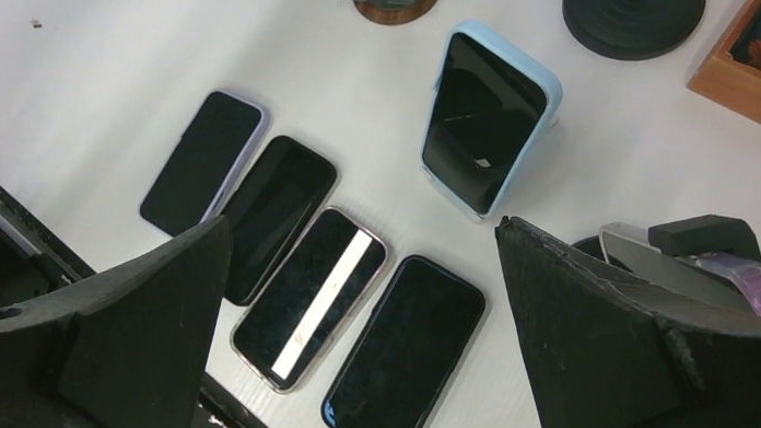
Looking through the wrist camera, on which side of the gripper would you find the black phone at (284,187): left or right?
Left
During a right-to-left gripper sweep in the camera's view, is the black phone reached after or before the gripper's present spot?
After
